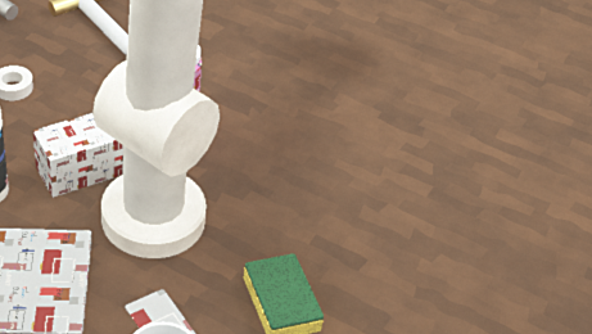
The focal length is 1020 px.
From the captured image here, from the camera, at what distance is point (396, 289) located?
4.304 feet

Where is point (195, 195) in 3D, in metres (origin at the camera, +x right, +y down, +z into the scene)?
(-0.131, 0.038, 1.338)

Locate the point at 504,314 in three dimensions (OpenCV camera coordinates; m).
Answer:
(0.254, 0.180, 1.305)

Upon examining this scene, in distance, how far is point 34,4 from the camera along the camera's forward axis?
5.432ft

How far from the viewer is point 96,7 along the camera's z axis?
1627 mm

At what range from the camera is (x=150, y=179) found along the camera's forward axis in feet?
4.058

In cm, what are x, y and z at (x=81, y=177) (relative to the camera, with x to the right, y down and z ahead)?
(-28.7, 1.5, 135.8)

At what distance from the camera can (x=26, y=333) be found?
1.179 m

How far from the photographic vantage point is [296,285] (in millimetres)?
1259

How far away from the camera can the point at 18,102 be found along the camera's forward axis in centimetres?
148.1

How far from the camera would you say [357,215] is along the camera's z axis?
1396 millimetres

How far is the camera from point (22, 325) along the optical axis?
1183mm
